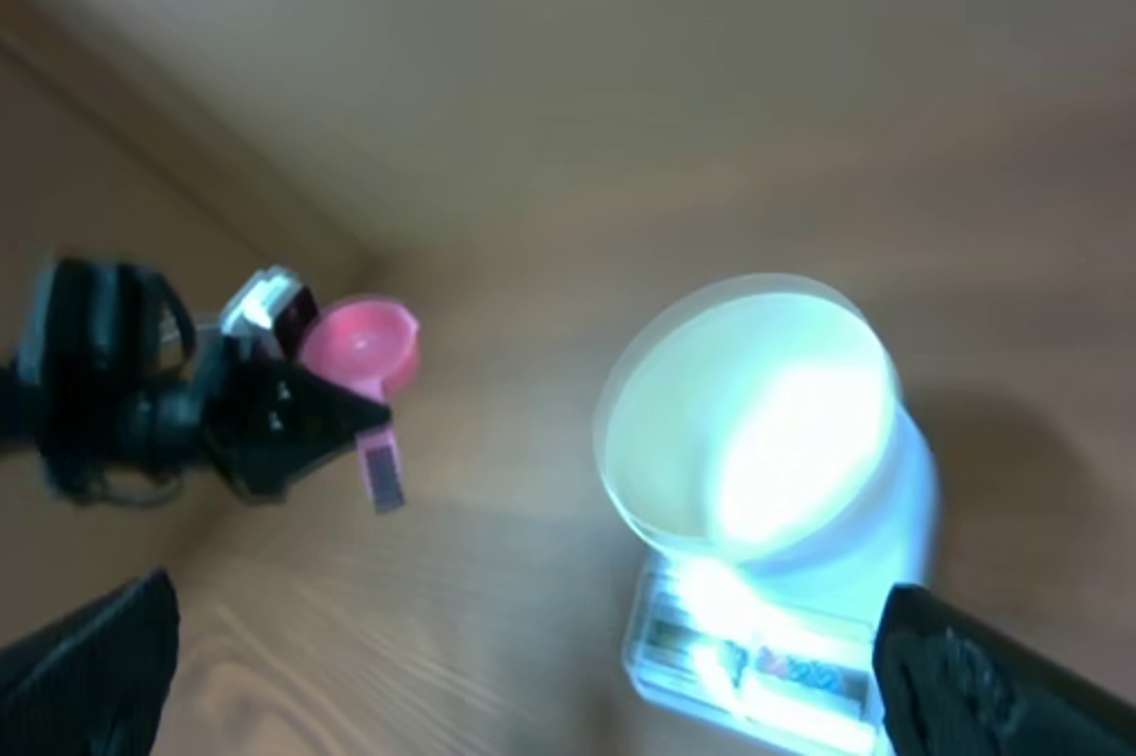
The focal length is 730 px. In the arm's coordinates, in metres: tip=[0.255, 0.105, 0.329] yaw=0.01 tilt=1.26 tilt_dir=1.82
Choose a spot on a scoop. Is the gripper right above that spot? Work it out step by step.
Scoop: pixel (361, 345)
Spot straight below the gripper: below the picture
Offset right in the picture ~ -0.239 m
Offset up in the picture ~ 0.288 m
Picture right, in the arm's axes = (cos(yaw), sin(yaw)) = (cos(0.01), sin(0.01)) = (1.000, 0.010)
Picture up, in the arm's axes = (-sin(yaw), cos(yaw)) = (-0.010, 1.000)
Move = offset right * picture right + offset up * picture up = -0.239 * (1.000, 0.010) + 0.288 * (-0.010, 1.000) = (-0.242, 0.286) m
New position = tip + move = (0.255, 0.105) + (-0.242, 0.286) = (0.013, 0.391) m
Distance to move = sqrt((-0.242)**2 + 0.286**2) = 0.375 m
Lined up (within 0.02 m)? 0.375 >= 0.02, so no
